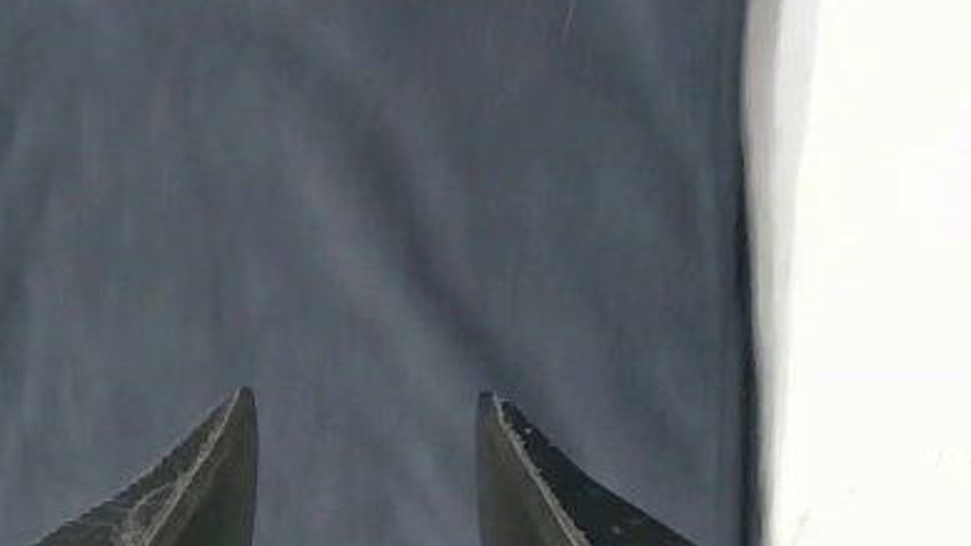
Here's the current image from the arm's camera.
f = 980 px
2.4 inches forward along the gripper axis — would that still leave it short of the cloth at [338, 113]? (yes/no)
Yes.
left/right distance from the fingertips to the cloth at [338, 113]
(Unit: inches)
Left 0.3 inches.
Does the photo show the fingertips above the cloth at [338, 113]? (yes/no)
No.
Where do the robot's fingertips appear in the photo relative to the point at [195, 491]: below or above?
Above.
